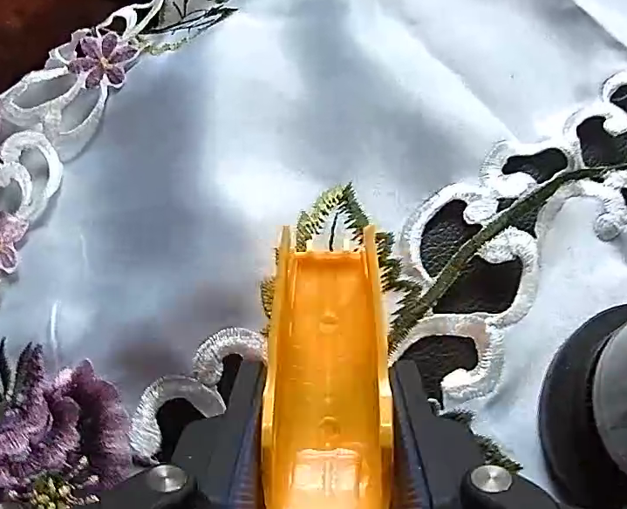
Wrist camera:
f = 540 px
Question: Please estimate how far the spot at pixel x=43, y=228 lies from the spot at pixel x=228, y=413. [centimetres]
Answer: Close to 10.3 centimetres.

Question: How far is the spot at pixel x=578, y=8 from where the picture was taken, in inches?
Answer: Somewhere near 6.8 inches.

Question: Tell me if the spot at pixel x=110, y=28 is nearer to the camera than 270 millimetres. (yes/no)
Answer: yes

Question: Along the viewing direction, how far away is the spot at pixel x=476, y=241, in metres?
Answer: The depth is 0.141 metres.

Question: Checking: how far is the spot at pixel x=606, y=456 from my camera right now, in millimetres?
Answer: Depth: 103 millimetres.

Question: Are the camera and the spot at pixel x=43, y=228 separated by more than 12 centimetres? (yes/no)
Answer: yes

